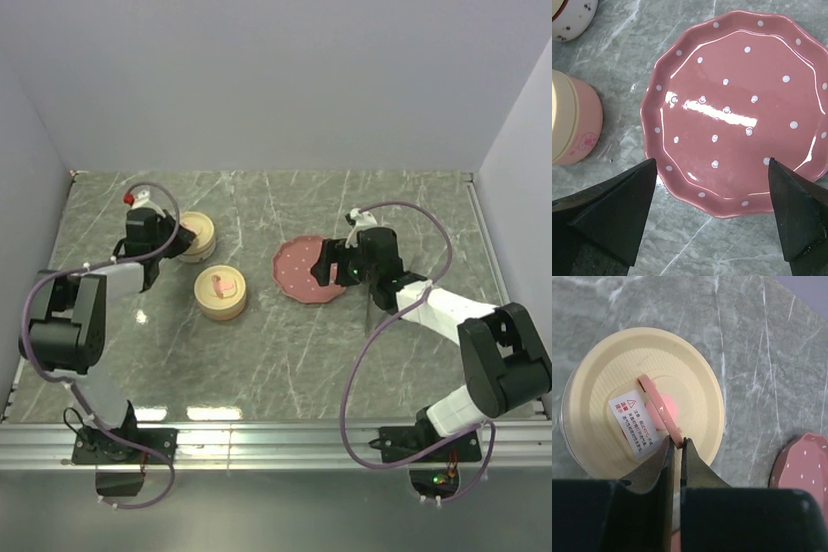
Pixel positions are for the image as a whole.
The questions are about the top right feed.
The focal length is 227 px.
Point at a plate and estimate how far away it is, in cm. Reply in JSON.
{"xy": [743, 75], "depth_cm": 22.5}
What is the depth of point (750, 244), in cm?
21.6
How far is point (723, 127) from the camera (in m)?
0.23
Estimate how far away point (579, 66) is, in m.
0.32
